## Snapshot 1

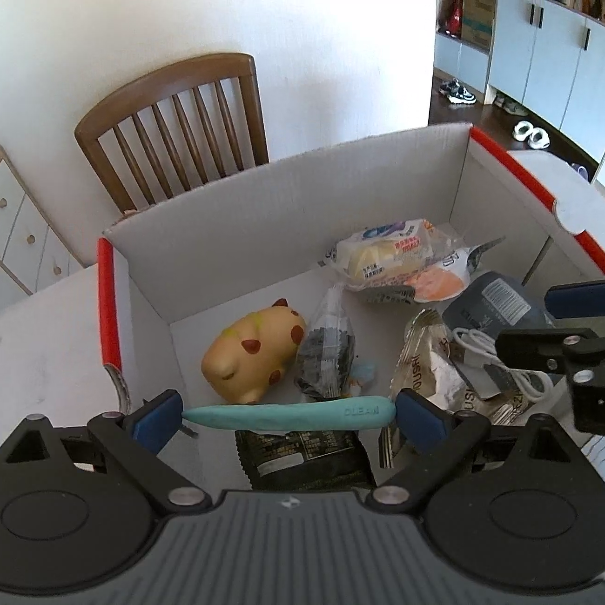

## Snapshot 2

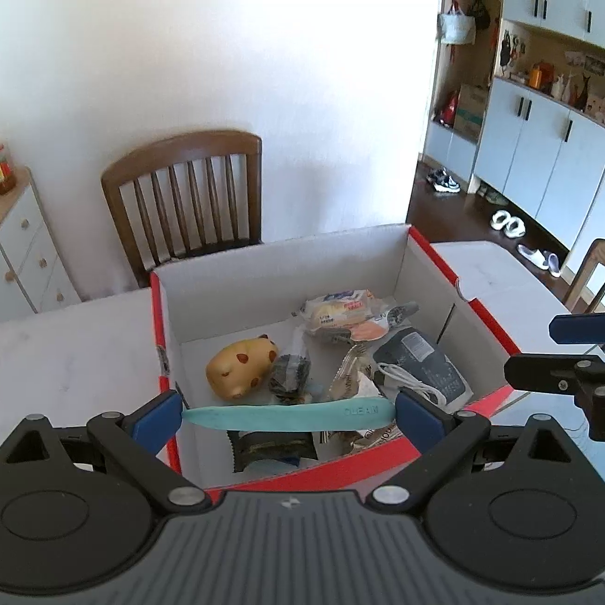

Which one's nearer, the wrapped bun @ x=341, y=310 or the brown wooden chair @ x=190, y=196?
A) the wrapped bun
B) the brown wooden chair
A)
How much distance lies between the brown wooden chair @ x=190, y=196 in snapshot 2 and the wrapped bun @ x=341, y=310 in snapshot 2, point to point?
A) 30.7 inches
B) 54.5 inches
A)
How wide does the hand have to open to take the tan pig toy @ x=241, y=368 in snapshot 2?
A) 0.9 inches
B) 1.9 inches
B)
